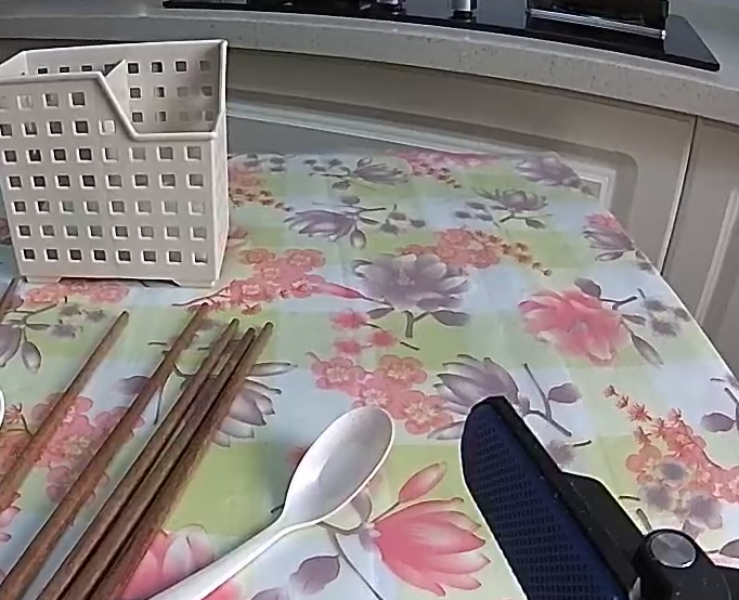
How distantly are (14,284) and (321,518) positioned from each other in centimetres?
27.3

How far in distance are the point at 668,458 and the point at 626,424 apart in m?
0.033

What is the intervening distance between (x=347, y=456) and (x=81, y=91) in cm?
25.2

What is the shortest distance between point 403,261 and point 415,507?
0.221 m

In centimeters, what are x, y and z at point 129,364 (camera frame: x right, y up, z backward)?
(-13.4, -3.8, -36.0)

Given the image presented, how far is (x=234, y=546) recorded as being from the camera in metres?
0.269

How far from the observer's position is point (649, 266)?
50.1 cm

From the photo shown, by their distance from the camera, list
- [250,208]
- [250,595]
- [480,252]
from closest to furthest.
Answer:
[250,595], [480,252], [250,208]

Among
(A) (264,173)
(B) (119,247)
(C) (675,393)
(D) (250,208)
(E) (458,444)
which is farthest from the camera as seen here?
(A) (264,173)

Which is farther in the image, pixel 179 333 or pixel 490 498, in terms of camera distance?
pixel 179 333

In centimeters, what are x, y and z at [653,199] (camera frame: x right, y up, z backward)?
(35.0, 10.7, -75.2)

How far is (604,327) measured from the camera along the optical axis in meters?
0.426

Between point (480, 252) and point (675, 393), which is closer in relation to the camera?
point (675, 393)

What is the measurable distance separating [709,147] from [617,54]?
6.01 inches

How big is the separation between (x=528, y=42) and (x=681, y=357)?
18.40 inches

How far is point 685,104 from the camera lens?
26.03 inches

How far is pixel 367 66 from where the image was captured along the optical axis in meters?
0.801

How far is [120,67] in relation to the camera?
1.329 feet

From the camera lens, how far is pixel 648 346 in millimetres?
411

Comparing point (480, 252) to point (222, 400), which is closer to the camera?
point (222, 400)

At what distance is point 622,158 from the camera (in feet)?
2.439

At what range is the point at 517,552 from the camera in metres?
0.100

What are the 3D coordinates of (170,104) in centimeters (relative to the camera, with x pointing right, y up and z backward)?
(-13.5, 13.6, -43.4)
